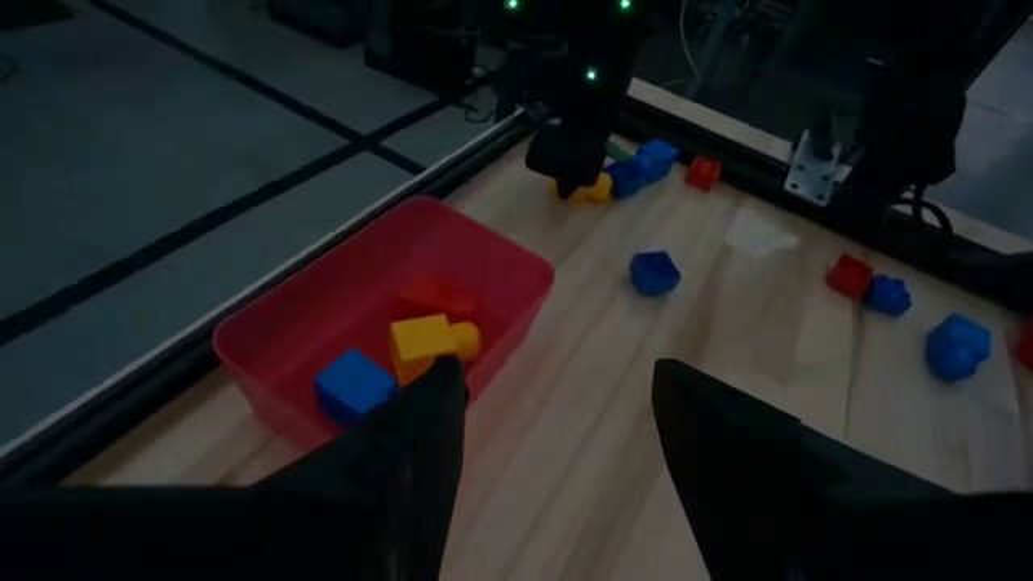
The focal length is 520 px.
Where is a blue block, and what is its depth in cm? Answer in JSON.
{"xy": [357, 386], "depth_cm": 30.9}
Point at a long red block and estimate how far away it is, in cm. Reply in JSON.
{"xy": [848, 276], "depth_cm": 50.5}
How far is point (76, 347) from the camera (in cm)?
125.5
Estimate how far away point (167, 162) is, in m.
1.788
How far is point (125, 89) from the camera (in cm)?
204.8
